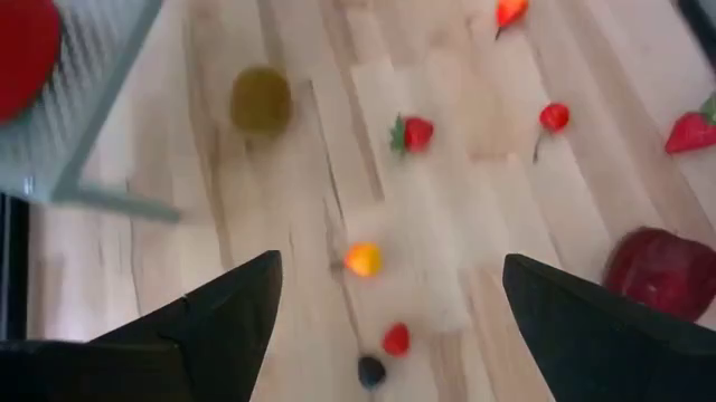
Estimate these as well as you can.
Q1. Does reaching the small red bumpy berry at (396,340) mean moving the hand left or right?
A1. right

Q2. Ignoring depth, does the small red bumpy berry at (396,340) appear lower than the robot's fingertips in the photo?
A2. yes

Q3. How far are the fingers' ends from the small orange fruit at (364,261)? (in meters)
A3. 0.204

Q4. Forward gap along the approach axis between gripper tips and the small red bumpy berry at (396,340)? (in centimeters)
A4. 14.7

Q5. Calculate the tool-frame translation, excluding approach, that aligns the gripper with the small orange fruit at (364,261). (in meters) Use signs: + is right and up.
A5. -0.008, -0.097

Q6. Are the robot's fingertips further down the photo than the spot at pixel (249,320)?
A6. no

